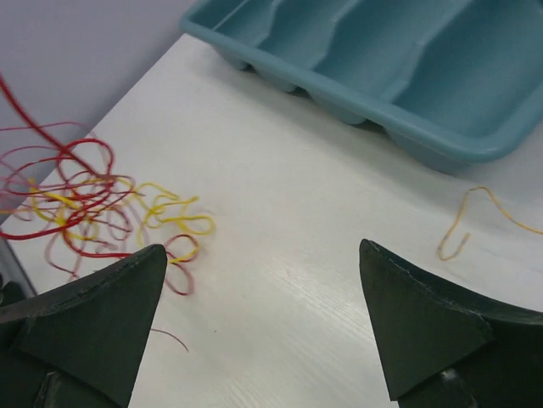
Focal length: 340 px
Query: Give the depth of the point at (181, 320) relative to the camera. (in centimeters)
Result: 35.7 cm
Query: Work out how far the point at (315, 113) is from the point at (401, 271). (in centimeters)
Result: 36.6 cm
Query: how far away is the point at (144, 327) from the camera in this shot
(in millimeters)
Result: 123 mm
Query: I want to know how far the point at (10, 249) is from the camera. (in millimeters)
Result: 547 mm
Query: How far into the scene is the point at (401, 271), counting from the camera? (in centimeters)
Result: 10.3 cm
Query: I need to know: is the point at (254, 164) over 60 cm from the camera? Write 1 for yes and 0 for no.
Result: 0
